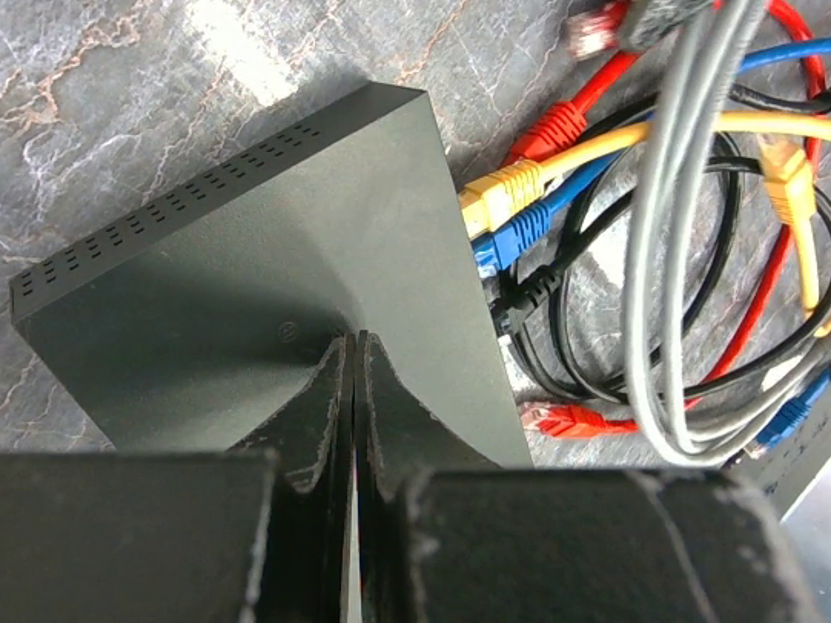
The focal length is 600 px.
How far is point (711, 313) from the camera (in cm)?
28.7
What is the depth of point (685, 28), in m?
0.177
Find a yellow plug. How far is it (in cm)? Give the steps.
Location: (496, 197)
Edges: (492, 174), (511, 216)
Span in the image = √((511 - 492)² + (216 - 174)²) = 46 px
True span ≈ 1.3 cm
Distance from the camera = focal length × true span / span in the image = 600 × 1.3 / 46 = 17.0 cm
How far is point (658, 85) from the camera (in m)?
0.213
